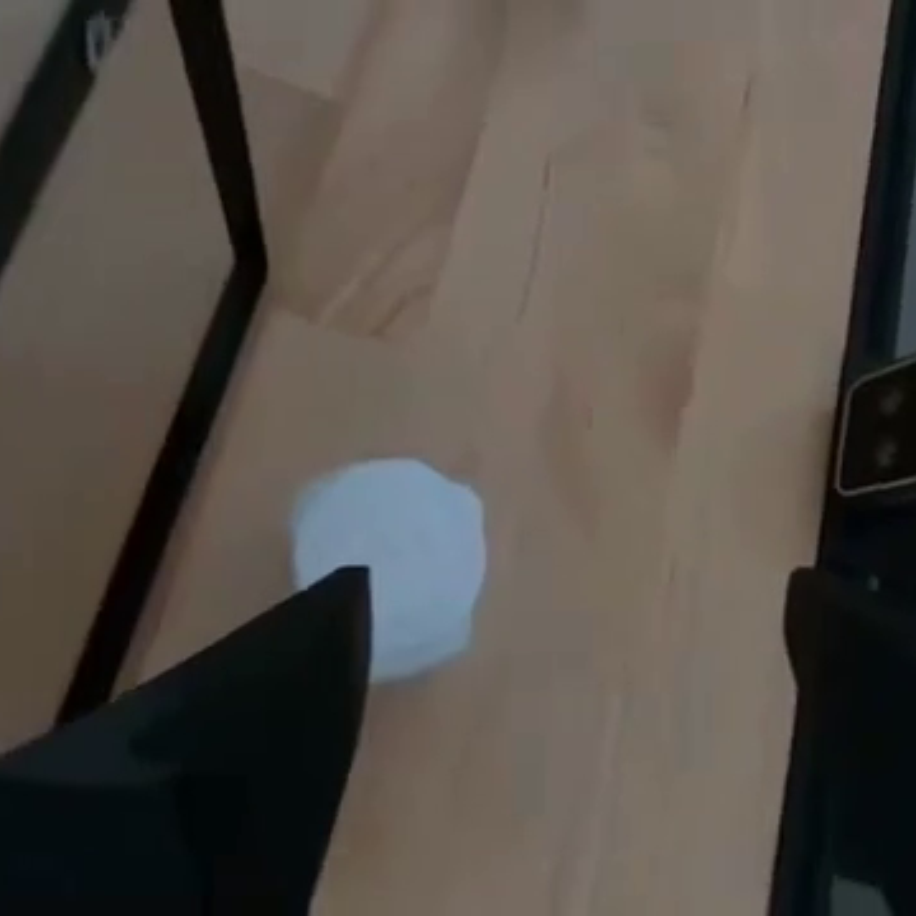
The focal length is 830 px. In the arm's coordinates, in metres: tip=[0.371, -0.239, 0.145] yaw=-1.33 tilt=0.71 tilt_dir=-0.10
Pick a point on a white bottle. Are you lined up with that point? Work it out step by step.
White bottle: pixel (390, 566)
Going straight down, the gripper lands at: (417, 677)
Gap right in the image ≈ -0.019 m
Gap up in the image ≈ 0.017 m
Image right, in the arm's axes = (cos(yaw), sin(yaw)) = (cos(-1.33), sin(-1.33)) = (0.238, -0.971)
Image up, in the arm's axes = (-sin(yaw), cos(yaw)) = (0.971, 0.238)
Move = gap right × image right + gap up × image up = -0.019 × (0.238, -0.971) + 0.017 × (0.971, 0.238) = (0.012, 0.022) m
New position = tip + move = (0.371, -0.239) + (0.012, 0.022) = (0.383, -0.217) m
Length of the move = √(0.012² + 0.022²) = 0.025 m
Lined up (within 0.02 m)? 0.025 ≥ 0.02, so no
